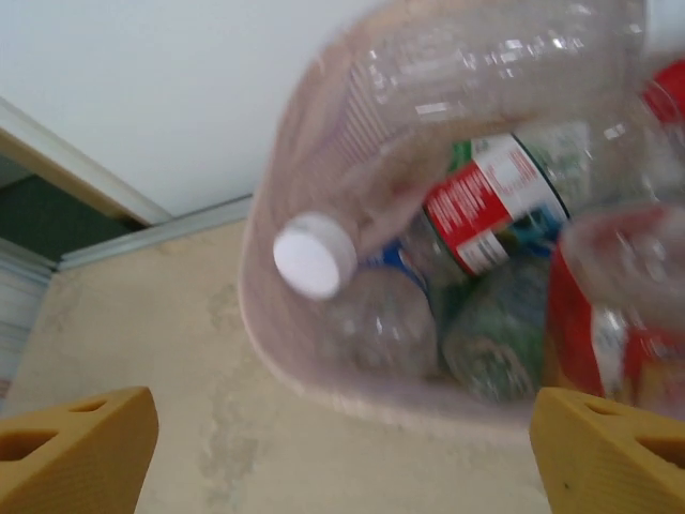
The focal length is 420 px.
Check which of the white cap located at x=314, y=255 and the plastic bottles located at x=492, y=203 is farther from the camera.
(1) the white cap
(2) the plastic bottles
2
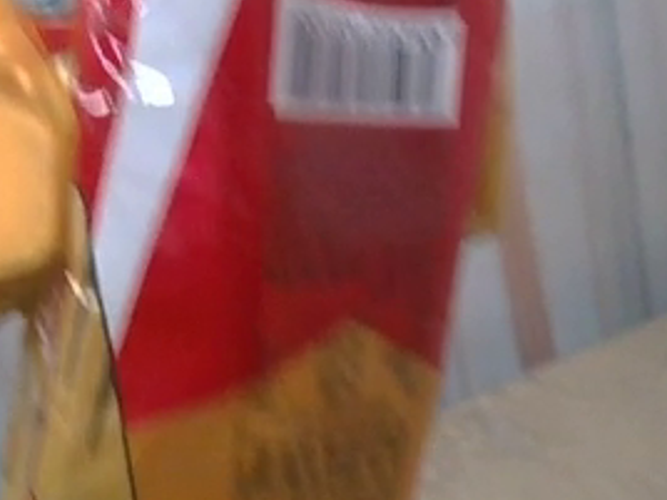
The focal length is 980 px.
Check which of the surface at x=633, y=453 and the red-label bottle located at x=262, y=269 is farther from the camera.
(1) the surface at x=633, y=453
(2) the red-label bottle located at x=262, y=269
1
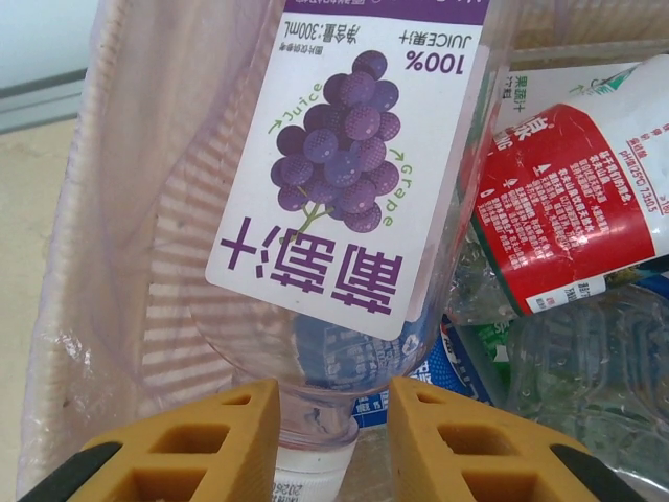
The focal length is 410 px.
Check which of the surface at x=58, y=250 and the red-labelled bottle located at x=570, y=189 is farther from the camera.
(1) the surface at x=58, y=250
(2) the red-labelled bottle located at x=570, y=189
2
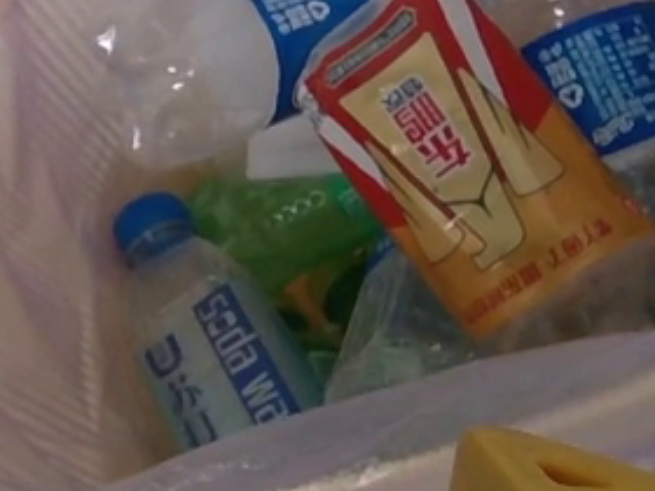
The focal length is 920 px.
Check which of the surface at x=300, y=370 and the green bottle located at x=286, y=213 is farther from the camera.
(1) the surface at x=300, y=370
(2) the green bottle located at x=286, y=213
2
